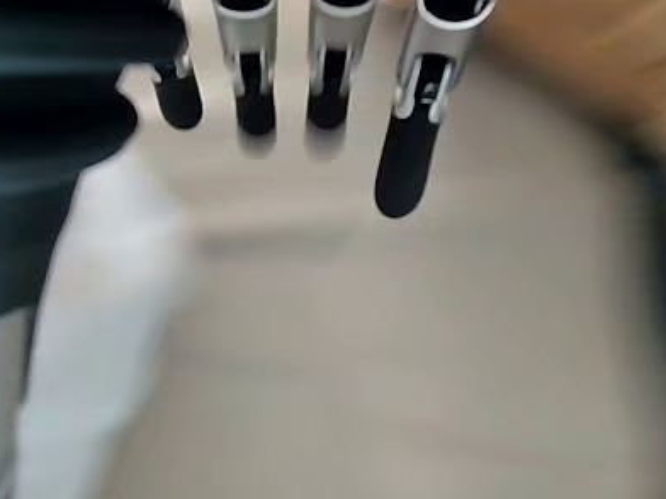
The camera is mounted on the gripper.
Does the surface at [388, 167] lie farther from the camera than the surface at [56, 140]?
Yes
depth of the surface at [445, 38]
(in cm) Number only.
12.5
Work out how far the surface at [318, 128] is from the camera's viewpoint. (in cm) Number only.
18.1
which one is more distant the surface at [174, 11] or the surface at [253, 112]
surface at [253, 112]
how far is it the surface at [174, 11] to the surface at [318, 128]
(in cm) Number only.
11.7
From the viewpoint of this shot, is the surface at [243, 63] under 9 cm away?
No
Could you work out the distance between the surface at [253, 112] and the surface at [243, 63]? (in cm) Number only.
2.5
